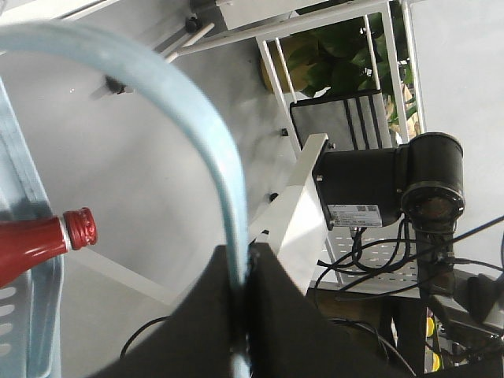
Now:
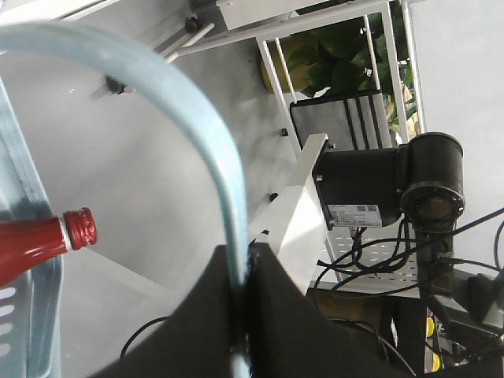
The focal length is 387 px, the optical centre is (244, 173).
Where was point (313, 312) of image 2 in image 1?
on the gripper
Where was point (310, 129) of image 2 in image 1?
[310, 129]
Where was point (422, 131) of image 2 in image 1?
[422, 131]
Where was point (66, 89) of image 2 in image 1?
[66, 89]
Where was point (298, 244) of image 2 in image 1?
[298, 244]
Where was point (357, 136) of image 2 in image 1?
[357, 136]
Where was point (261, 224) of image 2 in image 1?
[261, 224]
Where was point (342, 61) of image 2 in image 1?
[342, 60]
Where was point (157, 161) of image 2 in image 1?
[157, 161]
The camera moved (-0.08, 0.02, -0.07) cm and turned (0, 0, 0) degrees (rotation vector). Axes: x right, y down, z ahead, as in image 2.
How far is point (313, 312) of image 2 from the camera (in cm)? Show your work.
Same point in image 1: it moves with the camera, so can't triangulate
Depth ~ 7.9 cm
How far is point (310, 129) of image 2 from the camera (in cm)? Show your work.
Same point in image 1: (310, 129)
Lens distortion: small
Corrected for the turn = (310, 129) rotated by (0, 0, 0) degrees = (310, 129)
Disparity in x = 310 - 310 = 0 px, too small to triangulate
Depth ~ 128.9 cm
